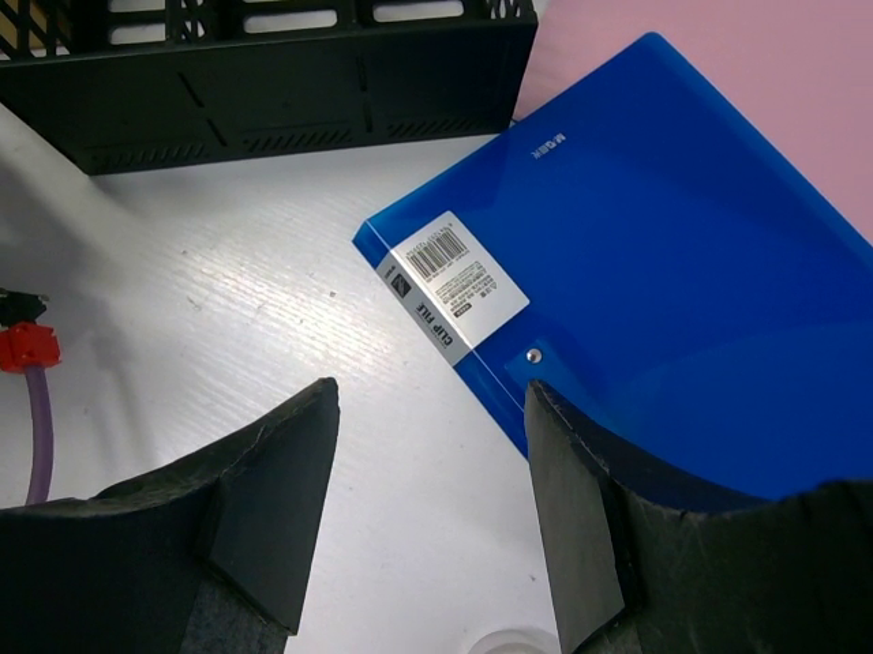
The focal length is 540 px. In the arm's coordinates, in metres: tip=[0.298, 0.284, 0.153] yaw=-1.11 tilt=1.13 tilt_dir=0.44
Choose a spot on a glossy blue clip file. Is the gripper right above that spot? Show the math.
Glossy blue clip file: at (696, 286)
Spot straight below the gripper: (429, 425)
Offset right in the image ≈ 0.153 m
Offset up in the image ≈ 0.080 m
Image right, in the arm's axes = (cos(yaw), sin(yaw)) = (cos(-1.11), sin(-1.11)) = (0.445, -0.896)
Image up, in the arm's axes = (-sin(yaw), cos(yaw)) = (0.896, 0.445)
Move = offset right · image right + offset up · image up = 0.153 · (0.445, -0.896) + 0.080 · (0.896, 0.445) = (0.140, -0.101) m
Goal = tip + move = (0.298, 0.284) + (0.140, -0.101) = (0.438, 0.183) m
Distance to move = √(0.140² + (-0.101)²) = 0.173 m
Lined up (within 0.02 m)? 0.173 ≥ 0.02, so no
